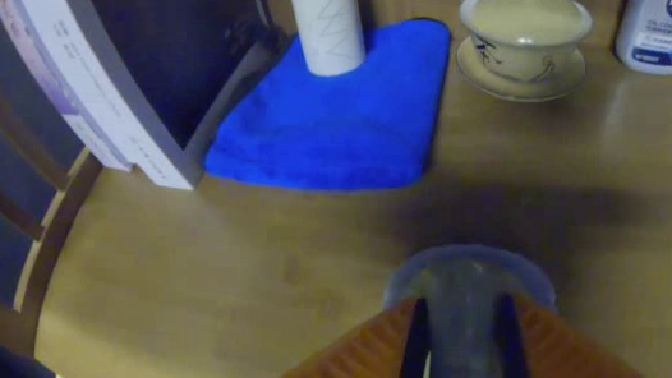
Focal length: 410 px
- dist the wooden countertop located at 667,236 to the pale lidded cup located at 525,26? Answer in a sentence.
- The distance of the wooden countertop located at 667,236 from the pale lidded cup located at 525,26 is about 15.0 centimeters.
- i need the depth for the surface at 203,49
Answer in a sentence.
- The estimated depth of the surface at 203,49 from the camera is 24.2 centimeters.
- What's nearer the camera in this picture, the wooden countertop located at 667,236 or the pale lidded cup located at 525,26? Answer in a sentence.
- Comparing how far the wooden countertop located at 667,236 and the pale lidded cup located at 525,26 are from the camera, the nearer is the wooden countertop.
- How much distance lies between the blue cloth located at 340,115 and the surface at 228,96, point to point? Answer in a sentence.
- Between the blue cloth located at 340,115 and the surface at 228,96, the distance is 9.1 centimeters.
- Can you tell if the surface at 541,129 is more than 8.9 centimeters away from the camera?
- yes
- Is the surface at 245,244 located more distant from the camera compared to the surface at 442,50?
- no
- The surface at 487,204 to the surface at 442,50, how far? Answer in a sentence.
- The vector from the surface at 487,204 to the surface at 442,50 has a length of 13.6 centimeters.
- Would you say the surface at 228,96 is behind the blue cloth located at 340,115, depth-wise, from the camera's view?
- yes
